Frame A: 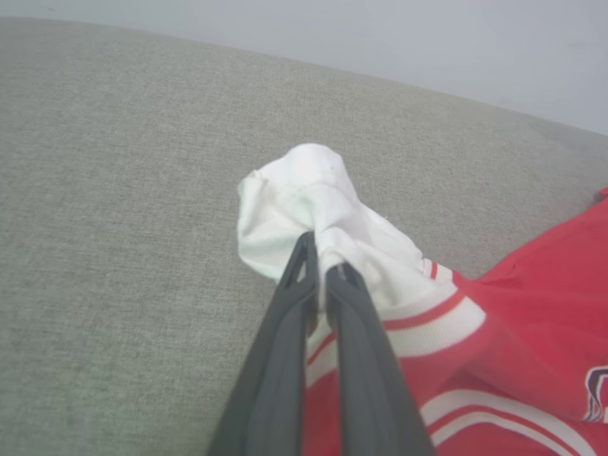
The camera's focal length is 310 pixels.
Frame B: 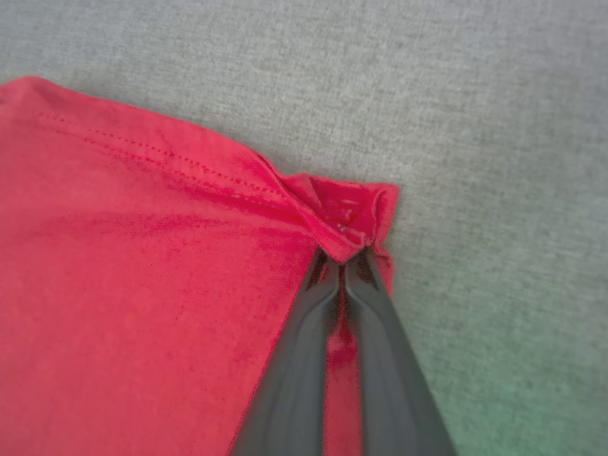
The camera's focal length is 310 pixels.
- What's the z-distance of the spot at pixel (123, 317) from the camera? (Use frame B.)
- Somewhere near 13.6 centimeters.
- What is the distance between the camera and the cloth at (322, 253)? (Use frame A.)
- Roughly 8.8 centimeters.
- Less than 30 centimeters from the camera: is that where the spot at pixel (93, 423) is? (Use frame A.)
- yes
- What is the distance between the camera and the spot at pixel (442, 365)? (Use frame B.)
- 9.3 centimeters.
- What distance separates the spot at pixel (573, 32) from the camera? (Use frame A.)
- 47.7 centimeters.
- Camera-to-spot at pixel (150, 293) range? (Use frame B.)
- About 13.1 centimeters.
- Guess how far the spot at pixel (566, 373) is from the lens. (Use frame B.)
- I'd estimate 8.2 centimeters.
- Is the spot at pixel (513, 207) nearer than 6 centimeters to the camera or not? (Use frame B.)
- no
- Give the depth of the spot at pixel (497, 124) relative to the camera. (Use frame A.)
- The depth is 34.1 centimeters.
